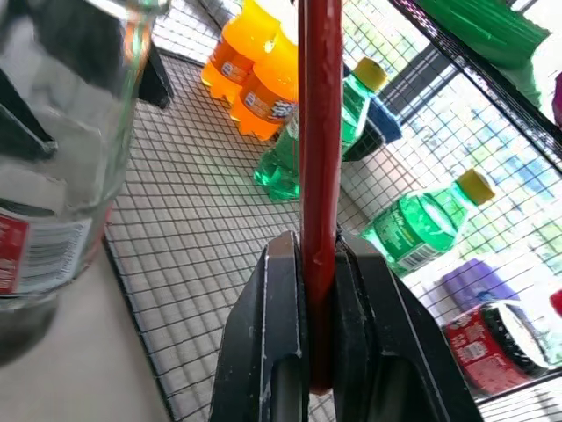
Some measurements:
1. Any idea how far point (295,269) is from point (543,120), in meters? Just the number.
0.127
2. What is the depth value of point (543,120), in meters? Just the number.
0.135
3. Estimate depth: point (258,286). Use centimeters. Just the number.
7.1
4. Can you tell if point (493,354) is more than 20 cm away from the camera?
Yes
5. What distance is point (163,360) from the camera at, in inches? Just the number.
7.7
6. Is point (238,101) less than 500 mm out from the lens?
Yes
